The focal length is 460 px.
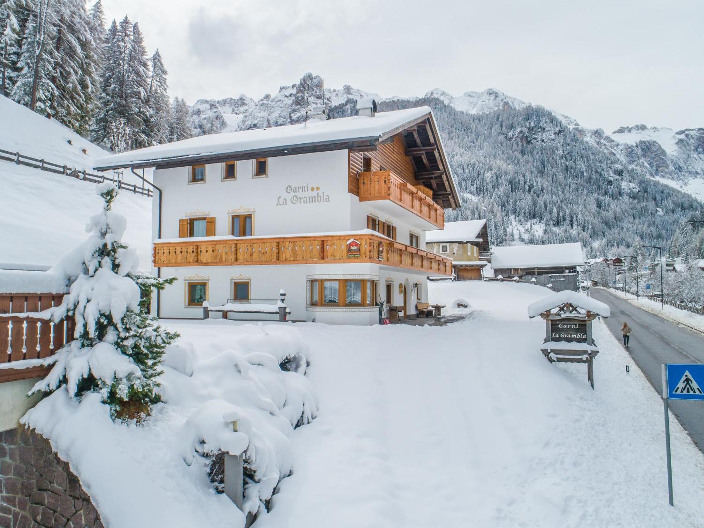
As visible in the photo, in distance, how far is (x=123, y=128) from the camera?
56842 millimetres

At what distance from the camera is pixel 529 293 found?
50.8 m

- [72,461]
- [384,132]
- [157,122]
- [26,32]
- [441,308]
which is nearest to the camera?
[72,461]

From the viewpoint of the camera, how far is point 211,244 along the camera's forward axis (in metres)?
22.0

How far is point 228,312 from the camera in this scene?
69.6 ft

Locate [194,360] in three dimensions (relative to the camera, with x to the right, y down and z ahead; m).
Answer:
(-3.24, 1.99, 9.59)

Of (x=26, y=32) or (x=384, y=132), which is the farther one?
(x=26, y=32)

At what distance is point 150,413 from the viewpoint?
7703mm

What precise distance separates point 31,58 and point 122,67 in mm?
11959

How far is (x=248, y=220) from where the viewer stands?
74.8ft

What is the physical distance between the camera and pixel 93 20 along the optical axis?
57.7 metres

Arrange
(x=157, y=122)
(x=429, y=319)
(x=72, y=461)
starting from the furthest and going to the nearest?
(x=157, y=122) > (x=429, y=319) > (x=72, y=461)

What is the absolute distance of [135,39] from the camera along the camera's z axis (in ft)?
192

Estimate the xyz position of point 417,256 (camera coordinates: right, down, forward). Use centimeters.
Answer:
(366, -44, 2608)

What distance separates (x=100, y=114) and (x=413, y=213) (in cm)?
4680

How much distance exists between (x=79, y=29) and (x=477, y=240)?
5231 centimetres

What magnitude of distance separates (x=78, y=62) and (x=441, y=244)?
155 feet

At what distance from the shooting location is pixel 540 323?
2574 cm

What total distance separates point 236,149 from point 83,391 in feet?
51.2

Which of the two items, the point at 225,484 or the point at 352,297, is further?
the point at 352,297

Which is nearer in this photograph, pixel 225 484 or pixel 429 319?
pixel 225 484

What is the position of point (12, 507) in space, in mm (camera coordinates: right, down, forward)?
(-5424, 3895, 7430)

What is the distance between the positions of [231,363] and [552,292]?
49.7m
